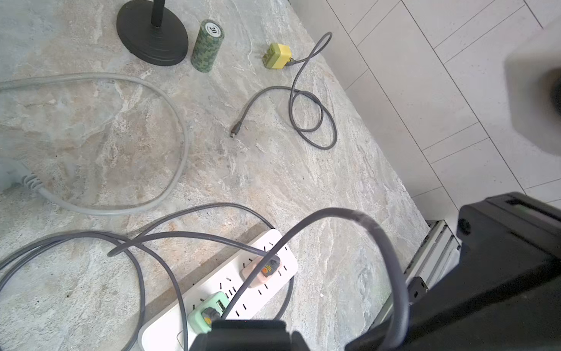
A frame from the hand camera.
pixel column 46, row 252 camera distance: 9.6 in
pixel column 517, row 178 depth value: 23.5 in
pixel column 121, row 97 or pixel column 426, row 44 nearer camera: Pixel column 121, row 97
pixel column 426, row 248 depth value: 24.4 in
